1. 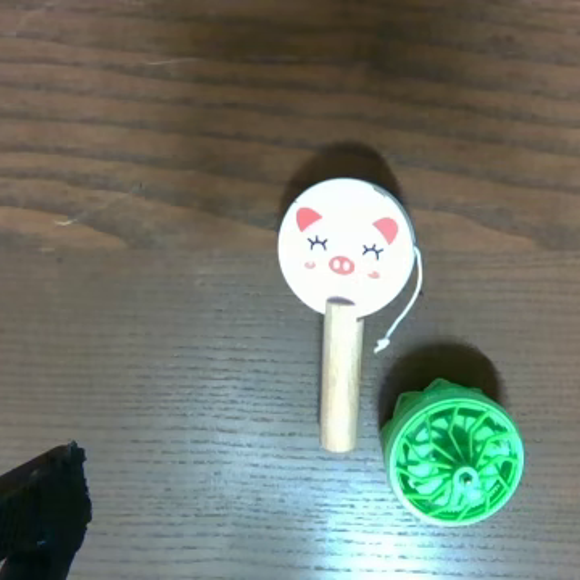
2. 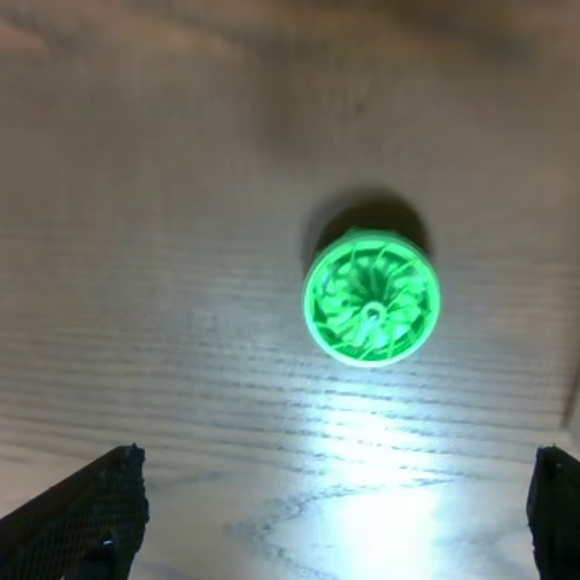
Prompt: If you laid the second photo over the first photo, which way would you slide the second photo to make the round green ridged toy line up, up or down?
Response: Down

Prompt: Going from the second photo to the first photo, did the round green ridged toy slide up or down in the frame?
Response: Down

